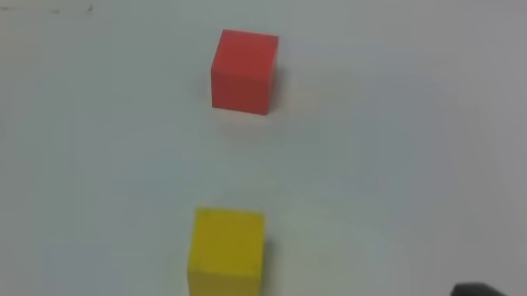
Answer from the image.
Is a finger opening of 8 cm wide enough for the red cube located at (x=245, y=72)?
=> yep
Moving the red cube located at (x=245, y=72) toward the yellow cube located at (x=226, y=256): up or down, as seen in the picture?
=> down
